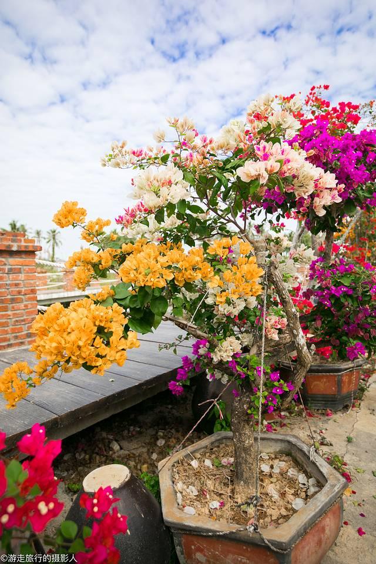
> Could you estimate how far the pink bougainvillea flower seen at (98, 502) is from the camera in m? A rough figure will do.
0.68 m
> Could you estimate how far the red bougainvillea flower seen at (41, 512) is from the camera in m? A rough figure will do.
0.54 m
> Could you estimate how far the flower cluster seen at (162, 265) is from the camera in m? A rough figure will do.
0.89 m
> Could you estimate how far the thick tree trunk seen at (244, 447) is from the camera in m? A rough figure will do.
1.24 m
